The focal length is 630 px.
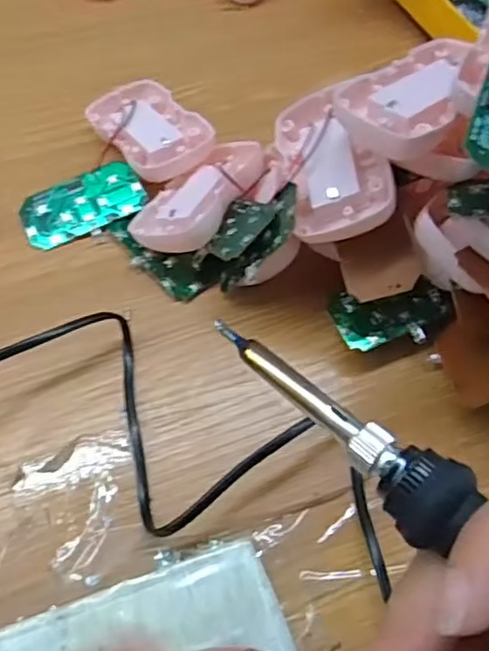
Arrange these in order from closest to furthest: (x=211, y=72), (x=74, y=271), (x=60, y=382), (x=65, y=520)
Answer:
(x=65, y=520) → (x=60, y=382) → (x=74, y=271) → (x=211, y=72)

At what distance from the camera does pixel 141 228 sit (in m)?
0.366

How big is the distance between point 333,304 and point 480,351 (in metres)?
0.079

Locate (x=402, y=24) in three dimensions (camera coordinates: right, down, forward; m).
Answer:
(0.122, -0.234, 0.486)

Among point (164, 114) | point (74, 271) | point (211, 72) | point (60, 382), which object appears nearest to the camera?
point (60, 382)

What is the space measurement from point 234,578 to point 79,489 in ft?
0.279

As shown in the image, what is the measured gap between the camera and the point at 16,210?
0.383 m

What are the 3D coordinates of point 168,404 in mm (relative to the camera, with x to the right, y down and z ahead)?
(-40, 41, 334)

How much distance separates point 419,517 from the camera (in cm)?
15.4

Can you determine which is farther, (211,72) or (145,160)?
(211,72)

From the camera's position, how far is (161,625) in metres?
0.275

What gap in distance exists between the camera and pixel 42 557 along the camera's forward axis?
0.291m

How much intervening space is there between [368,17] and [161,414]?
14.17 inches

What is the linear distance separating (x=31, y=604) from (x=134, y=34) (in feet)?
1.322

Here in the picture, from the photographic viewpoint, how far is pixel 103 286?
36.3 cm

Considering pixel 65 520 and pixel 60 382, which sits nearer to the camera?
pixel 65 520

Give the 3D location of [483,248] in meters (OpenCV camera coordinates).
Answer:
(0.113, -0.037, 0.300)

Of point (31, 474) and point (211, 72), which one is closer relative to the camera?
point (31, 474)

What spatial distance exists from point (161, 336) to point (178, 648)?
0.505 ft

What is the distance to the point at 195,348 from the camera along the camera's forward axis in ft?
1.150

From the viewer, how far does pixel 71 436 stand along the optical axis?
0.321m

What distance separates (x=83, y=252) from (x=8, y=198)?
0.062 meters

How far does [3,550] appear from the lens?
291 mm
